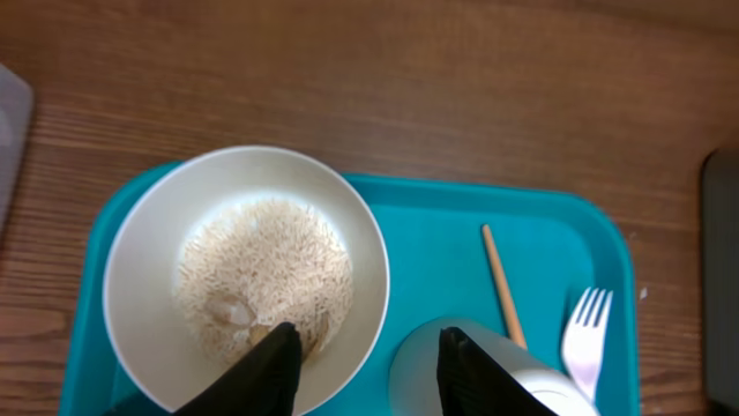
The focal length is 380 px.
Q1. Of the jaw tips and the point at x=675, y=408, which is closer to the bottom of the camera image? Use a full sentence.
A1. The point at x=675, y=408 is nearer the bottom of the camera image than the jaw tips.

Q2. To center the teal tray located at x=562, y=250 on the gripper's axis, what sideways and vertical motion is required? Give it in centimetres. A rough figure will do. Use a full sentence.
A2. The sideways and vertical offset from the gripper's axis to the teal tray located at x=562, y=250 is 12cm to the right and 6cm down.

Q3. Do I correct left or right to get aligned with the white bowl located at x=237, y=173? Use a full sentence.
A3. Relative to my fingers, the white bowl located at x=237, y=173 is on my left.

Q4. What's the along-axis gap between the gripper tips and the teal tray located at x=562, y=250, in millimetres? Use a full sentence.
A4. The approach depth from the fingertips to the teal tray located at x=562, y=250 is about 131mm.

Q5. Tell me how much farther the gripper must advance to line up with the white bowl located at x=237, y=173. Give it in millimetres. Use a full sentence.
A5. Along where the gripper points, the separation between its tips and the white bowl located at x=237, y=173 is 102mm.

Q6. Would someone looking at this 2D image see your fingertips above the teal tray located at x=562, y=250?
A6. No.

